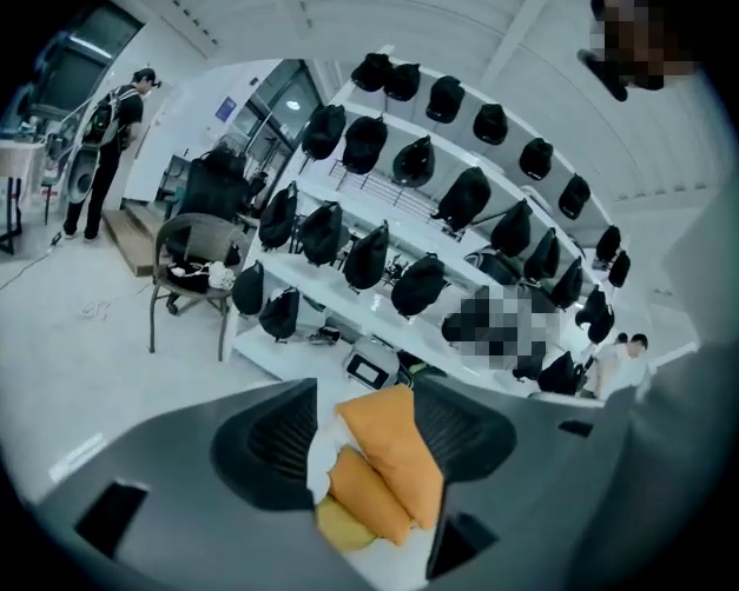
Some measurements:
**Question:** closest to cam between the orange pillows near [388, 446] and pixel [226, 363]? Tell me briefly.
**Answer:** Should be the orange pillows near [388, 446].

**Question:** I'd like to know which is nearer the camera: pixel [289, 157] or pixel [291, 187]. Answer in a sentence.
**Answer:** Pixel [291, 187] is nearer the lens.

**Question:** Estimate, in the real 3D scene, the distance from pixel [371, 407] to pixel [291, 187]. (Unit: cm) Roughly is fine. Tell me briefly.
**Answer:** Just about 91 centimetres.

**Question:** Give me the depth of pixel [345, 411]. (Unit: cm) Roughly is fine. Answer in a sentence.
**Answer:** It's 60 centimetres away.

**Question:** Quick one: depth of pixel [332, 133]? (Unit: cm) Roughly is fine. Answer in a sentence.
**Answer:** It's about 51 centimetres away.

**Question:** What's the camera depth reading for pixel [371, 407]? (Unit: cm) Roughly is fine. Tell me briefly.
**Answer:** Roughly 63 centimetres.

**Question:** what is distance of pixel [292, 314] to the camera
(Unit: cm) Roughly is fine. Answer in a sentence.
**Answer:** The camera is 67 centimetres from pixel [292, 314].

